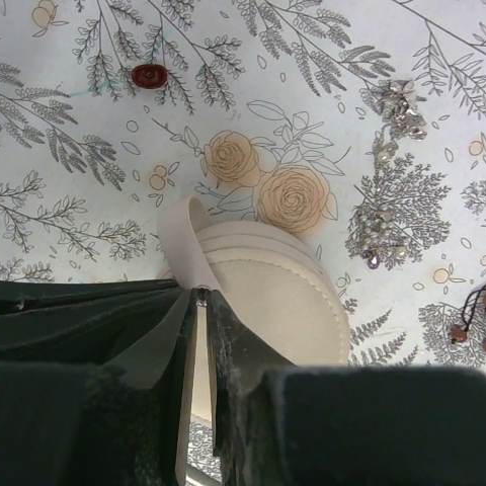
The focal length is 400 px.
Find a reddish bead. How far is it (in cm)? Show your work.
Pixel: (150, 76)
Edge pixels: (132, 76), (167, 76)
Apparent size = 167 - 132 = 35 px
True size ≈ 1.8 cm
Depth = focal length × true size / apparent size = 400 × 1.8 / 35 = 20.6 cm
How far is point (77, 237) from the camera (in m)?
0.229
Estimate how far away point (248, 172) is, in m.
0.216
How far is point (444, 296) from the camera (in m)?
0.231
